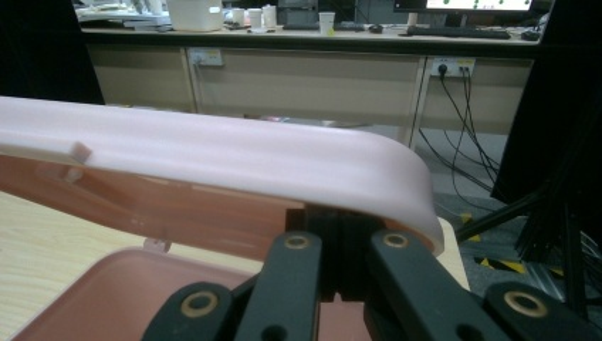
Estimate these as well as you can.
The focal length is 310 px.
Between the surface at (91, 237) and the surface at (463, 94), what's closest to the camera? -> surface at (91, 237)
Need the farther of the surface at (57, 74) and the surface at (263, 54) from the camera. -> surface at (263, 54)
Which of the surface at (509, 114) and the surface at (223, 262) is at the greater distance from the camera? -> surface at (509, 114)
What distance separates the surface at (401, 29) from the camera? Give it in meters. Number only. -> 1.43
